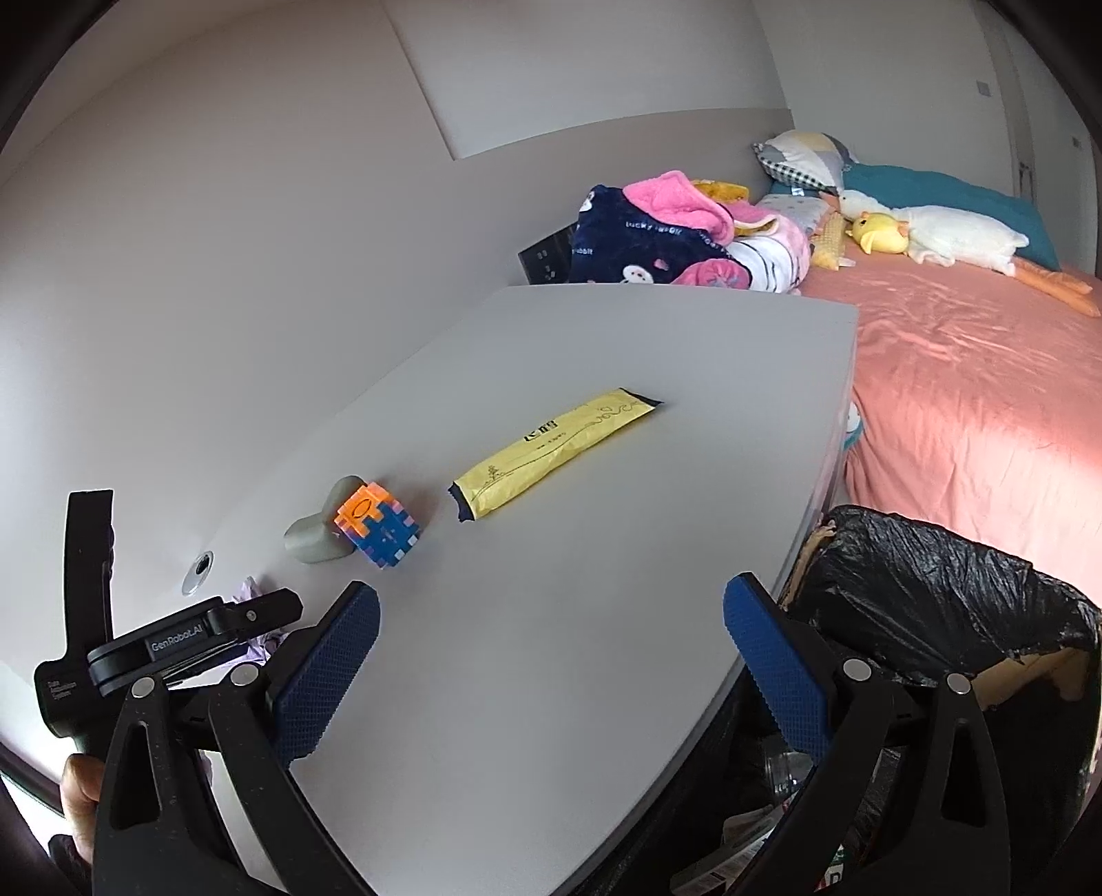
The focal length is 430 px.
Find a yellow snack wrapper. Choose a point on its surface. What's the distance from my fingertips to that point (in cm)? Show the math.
Where the fingertips would meet: at (554, 581), depth ≈ 12.9 cm
Yellow snack wrapper: at (491, 483), depth ≈ 26.3 cm
Ahead = object depth - fingertip depth = 26.3 - 12.9 = 13.4 cm
Right of the fingertips ≈ -3.8 cm
Down from the fingertips ≈ -2.5 cm
Total distance = sqrt(ahead^2 + right^2 + down^2) = sqrt(13.4^2 + (-3.8)^2 + (-2.5)^2) = 14.2 cm
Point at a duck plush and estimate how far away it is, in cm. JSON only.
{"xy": [874, 231], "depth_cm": 87.8}
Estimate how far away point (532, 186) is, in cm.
59.0
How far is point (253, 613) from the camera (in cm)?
15.5
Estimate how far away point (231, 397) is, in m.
0.377
